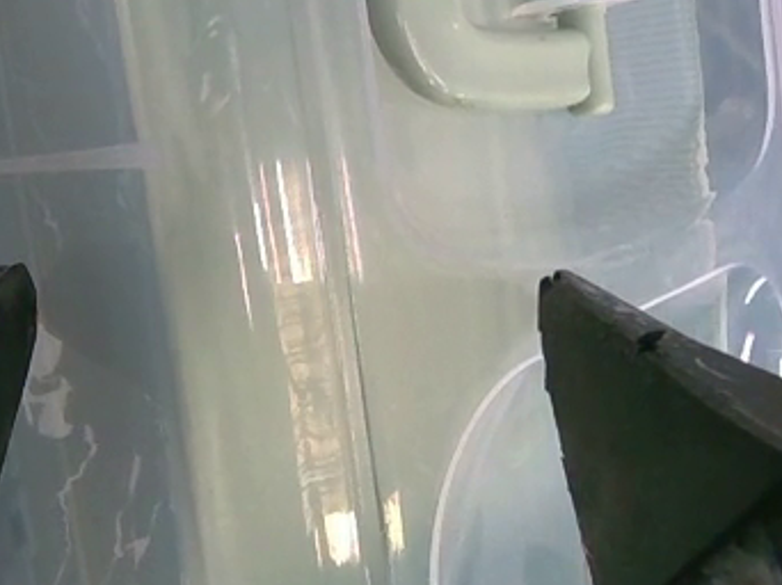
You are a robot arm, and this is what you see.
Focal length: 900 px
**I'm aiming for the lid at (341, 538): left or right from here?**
Right.

